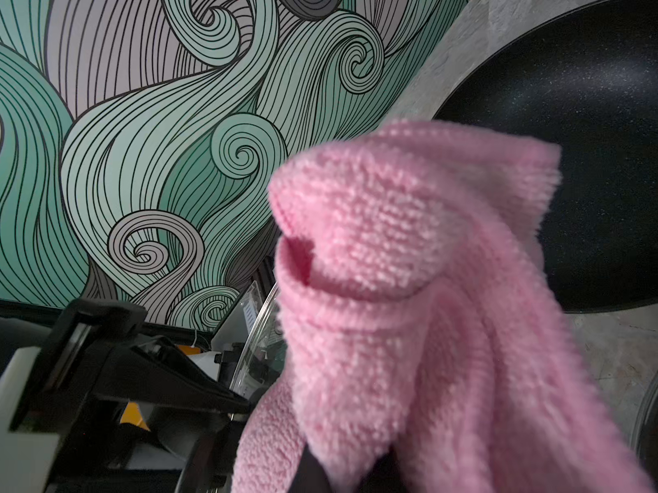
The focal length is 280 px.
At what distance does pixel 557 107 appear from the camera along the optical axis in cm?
33.0

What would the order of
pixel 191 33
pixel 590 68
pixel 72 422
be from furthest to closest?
pixel 191 33, pixel 590 68, pixel 72 422

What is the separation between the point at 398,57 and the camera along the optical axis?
0.605 meters

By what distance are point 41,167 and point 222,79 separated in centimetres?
33.0

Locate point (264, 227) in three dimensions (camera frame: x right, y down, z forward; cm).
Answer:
(-16.2, -4.5, 71.3)

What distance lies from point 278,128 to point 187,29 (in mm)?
206

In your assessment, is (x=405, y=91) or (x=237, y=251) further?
(x=237, y=251)

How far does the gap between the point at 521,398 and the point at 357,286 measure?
0.050m

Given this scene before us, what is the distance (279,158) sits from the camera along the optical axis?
24.73 inches

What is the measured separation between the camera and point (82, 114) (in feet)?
1.533

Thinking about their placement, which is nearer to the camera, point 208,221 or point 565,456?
point 565,456

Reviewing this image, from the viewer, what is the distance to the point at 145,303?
701 millimetres

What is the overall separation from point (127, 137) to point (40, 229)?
9.12 inches

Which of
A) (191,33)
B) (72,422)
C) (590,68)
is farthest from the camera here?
(191,33)

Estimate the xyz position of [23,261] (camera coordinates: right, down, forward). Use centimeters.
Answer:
(-57.8, 2.6, 55.3)

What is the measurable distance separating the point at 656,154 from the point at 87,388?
18.90 inches

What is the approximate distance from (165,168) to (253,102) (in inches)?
8.21

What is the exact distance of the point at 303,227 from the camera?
0.210ft

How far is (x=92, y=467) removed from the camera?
0.143m

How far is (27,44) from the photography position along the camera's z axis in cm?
40.7

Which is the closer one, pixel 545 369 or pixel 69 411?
pixel 545 369

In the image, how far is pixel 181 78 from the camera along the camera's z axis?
0.489 meters

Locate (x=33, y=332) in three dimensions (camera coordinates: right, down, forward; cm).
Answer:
(-15.0, 4.1, 14.9)
